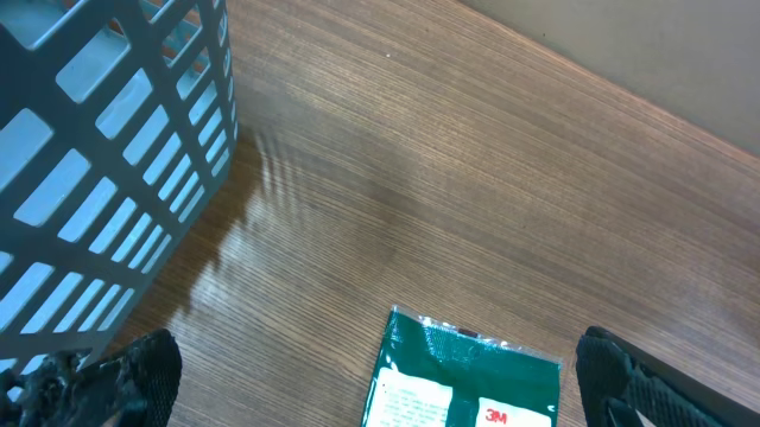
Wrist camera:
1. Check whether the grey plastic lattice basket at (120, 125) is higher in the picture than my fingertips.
yes
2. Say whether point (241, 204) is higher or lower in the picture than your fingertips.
higher
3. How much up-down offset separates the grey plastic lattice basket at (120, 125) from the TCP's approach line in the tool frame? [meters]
up by 0.039 meters
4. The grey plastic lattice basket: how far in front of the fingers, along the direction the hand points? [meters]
0.074 meters
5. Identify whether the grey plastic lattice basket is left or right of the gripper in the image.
left
